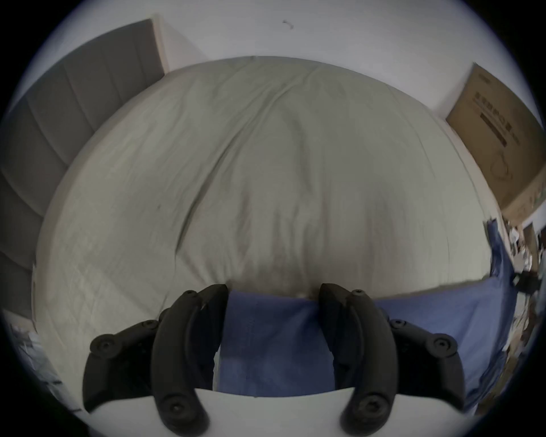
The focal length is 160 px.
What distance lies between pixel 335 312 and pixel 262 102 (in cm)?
25.7

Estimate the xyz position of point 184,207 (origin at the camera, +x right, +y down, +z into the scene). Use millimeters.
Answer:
(-73, -10, 120)

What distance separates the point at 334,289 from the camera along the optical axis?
93 millimetres

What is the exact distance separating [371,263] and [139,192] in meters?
0.221

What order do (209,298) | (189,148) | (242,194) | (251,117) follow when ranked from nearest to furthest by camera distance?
(209,298) < (242,194) < (189,148) < (251,117)

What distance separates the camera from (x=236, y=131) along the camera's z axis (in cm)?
16.1

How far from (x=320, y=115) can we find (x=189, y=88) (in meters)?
0.297

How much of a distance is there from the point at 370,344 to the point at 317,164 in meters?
0.140

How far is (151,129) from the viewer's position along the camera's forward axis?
181 mm

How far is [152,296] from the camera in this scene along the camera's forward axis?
0.293ft

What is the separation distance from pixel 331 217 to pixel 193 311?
110mm

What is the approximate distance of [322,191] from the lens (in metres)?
0.128

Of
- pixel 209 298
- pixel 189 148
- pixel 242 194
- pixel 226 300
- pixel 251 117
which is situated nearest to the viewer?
pixel 209 298

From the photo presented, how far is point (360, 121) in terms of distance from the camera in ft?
0.608

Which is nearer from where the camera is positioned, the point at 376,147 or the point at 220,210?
the point at 220,210

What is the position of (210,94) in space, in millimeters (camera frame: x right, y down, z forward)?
(-113, -223, 219)

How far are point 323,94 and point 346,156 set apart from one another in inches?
6.67

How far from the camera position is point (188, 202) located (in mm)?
122

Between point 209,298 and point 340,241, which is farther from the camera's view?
point 340,241

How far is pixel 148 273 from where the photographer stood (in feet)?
0.317

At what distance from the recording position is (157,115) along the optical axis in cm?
20.1

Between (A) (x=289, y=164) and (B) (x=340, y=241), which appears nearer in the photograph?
(B) (x=340, y=241)

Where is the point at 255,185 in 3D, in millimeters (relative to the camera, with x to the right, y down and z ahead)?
(-15, -27, 129)
